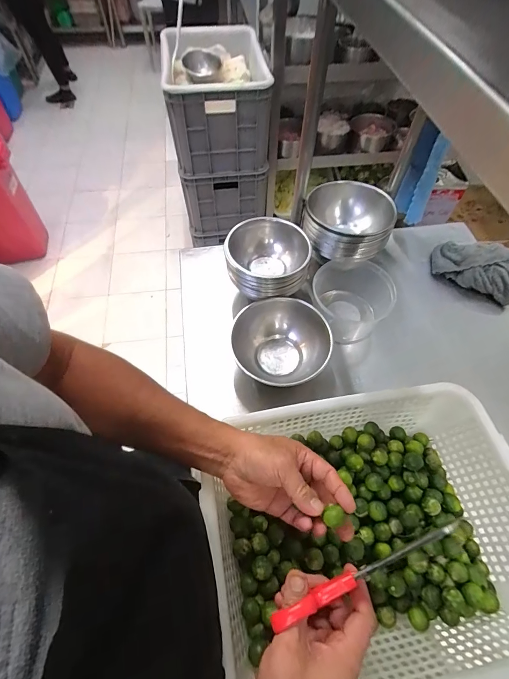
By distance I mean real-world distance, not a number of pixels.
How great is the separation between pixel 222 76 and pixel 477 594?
164.1cm

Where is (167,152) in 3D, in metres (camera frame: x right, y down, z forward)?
(-0.627, -1.350, 2.397)

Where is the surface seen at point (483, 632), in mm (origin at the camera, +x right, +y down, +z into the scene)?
(261, 334, 378)

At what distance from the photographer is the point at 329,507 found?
0.348 meters

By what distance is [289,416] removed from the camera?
45.5 centimetres

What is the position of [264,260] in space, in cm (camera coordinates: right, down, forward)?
(2.0, -15.9, 66.7)

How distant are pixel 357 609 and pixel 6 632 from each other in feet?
0.917

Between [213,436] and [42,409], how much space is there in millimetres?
192

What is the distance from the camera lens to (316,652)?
0.275m

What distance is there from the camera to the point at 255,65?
1250mm

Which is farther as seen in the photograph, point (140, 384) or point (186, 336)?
point (186, 336)

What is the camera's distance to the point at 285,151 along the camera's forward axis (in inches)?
55.43

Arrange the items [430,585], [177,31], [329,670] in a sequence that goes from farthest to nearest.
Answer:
[177,31] > [430,585] > [329,670]

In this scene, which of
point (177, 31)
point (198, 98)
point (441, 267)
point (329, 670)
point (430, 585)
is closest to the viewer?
point (329, 670)

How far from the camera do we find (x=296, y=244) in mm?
628

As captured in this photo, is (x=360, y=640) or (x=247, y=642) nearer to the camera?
(x=360, y=640)

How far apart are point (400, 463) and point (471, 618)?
185mm

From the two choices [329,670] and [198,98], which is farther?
[198,98]

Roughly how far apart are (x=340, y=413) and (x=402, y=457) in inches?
4.38

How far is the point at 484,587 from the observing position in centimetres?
40.9

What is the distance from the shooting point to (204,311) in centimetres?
90.5

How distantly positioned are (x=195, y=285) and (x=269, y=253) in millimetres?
270

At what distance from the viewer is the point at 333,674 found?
0.265 meters
